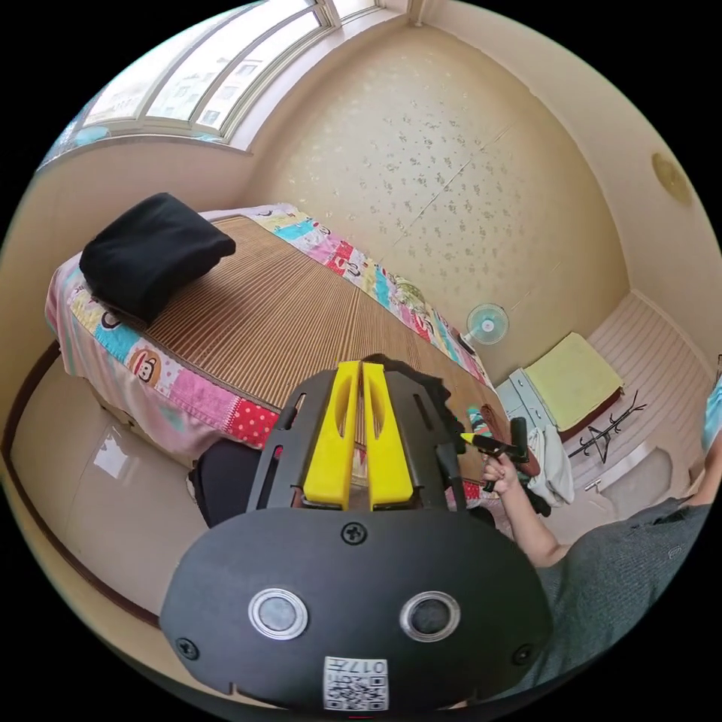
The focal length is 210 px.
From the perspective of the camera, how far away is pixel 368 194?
1436 millimetres

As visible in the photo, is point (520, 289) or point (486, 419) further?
point (520, 289)

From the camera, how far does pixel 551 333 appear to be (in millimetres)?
2111

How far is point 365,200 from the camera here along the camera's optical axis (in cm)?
147.1

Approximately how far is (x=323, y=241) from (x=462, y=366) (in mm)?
1341

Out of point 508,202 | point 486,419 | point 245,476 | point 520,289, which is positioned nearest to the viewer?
point 245,476

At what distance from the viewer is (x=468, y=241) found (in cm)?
162.8

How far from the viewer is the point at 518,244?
1556 millimetres

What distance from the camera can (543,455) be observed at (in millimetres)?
809

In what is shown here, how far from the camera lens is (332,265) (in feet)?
3.651

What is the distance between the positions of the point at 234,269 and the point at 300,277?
0.953 feet

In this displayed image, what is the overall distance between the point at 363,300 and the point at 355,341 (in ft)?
1.279

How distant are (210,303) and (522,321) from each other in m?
2.819

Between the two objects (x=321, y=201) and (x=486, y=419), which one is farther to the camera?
(x=321, y=201)

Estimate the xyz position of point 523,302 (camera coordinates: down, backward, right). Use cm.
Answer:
(-74.2, -193.0, 179.2)

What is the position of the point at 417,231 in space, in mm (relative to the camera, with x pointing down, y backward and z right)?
(-1214, -1617, 467)

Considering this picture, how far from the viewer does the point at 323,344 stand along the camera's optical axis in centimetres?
65.3

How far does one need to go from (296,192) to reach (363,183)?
58.4 cm

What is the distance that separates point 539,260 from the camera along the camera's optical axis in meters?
1.608

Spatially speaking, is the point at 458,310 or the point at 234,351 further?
the point at 458,310

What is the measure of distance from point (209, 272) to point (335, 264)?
0.794 m

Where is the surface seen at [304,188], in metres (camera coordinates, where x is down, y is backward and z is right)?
(-1.549, -1.394, -0.510)

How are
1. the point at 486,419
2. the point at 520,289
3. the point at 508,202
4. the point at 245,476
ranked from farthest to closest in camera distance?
the point at 520,289, the point at 508,202, the point at 486,419, the point at 245,476
